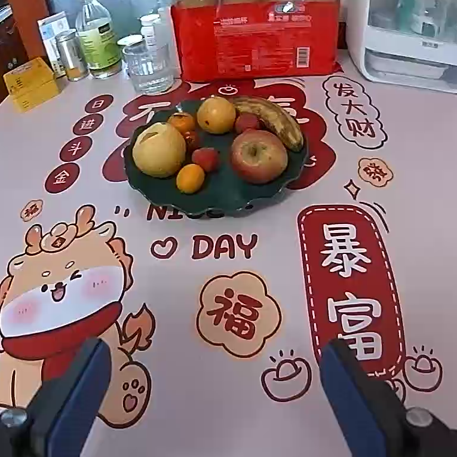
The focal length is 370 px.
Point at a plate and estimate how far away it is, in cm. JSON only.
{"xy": [221, 193], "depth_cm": 43.6}
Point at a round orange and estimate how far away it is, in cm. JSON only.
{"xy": [189, 179], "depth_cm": 42.6}
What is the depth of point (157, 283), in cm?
37.7
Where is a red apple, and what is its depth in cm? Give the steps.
Location: (258, 155)
Endpoints: (230, 156), (287, 156)
Size in the image = 287 − 230 = 57 px
True size ≈ 6.5 cm
Distance = focal length × true size ÷ size in the image = 370 × 6.5 ÷ 57 = 42.2 cm
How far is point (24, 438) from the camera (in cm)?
7.2
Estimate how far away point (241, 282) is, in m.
0.369
